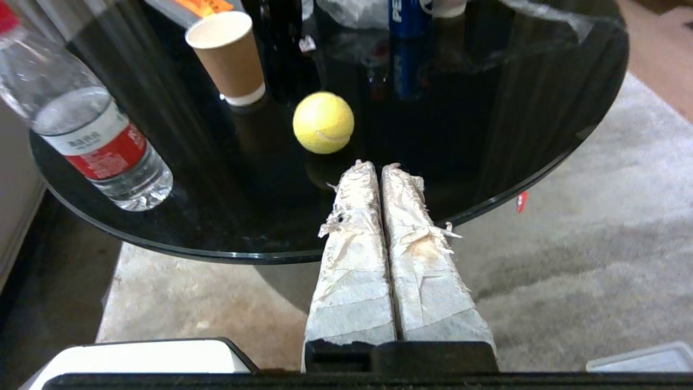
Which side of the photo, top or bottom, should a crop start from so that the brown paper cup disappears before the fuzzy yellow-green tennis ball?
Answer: top
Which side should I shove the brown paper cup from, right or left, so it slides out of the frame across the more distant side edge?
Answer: left
